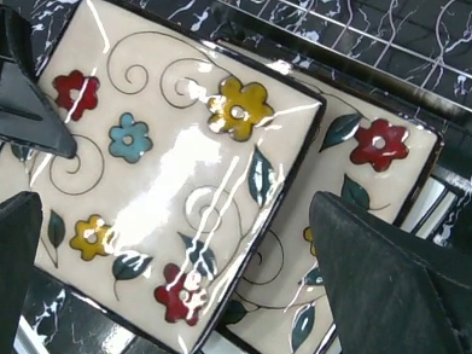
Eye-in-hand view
Prompt: Tell me the sideways distance I'd have to cover to line up with the flower-patterned plate at (192, 133). [inches]
Response: 0.5 right

Prompt: Determine the axial distance between the fingertips and the flower-patterned plate at (192, 133). [inches] Just the number.
Response: 5.8

